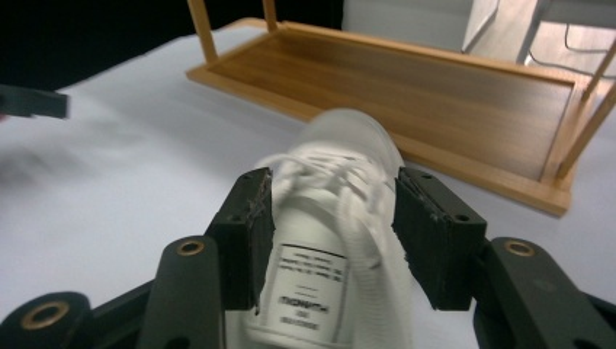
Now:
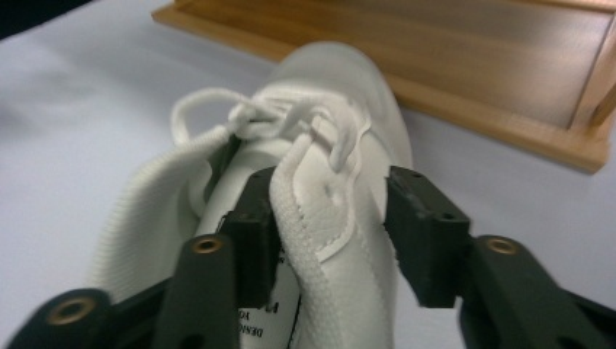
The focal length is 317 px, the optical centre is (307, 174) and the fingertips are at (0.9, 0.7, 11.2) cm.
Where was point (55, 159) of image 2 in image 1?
[110, 197]
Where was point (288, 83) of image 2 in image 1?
[320, 144]
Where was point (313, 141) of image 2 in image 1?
[352, 192]
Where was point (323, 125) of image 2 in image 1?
[355, 180]
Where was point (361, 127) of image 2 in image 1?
[380, 180]
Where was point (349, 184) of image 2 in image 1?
[379, 221]
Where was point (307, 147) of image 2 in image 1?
[350, 196]
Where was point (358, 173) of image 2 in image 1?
[383, 214]
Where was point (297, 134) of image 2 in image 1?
[338, 186]
